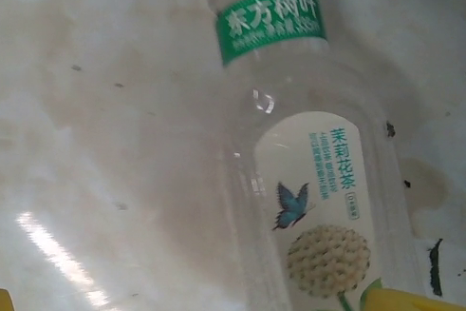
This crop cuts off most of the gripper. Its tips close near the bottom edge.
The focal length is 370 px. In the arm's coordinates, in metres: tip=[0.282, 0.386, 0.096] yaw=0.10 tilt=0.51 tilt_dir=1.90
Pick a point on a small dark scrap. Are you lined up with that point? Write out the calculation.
Small dark scrap: at (435, 252)
Going straight down, the gripper lands at: (210, 250)
Error right in the picture: about 0.099 m
Error up in the picture: about -0.001 m
Picture right, in the arm's axes = (cos(yaw), sin(yaw)) = (cos(0.10), sin(0.10)) = (0.995, 0.100)
Picture up, in the arm's axes = (-sin(yaw), cos(yaw)) = (-0.100, 0.995)
Move = error right * picture right + error up * picture up = 0.099 * (0.995, 0.100) + (-0.001) * (-0.100, 0.995) = (0.099, 0.009) m
Goal = tip + move = (0.282, 0.386) + (0.099, 0.009) = (0.381, 0.395) m
Distance to move = sqrt(0.099^2 + 0.009^2) = 0.099 m
Lined up (within 0.02 m)? 0.099 >= 0.02, so no
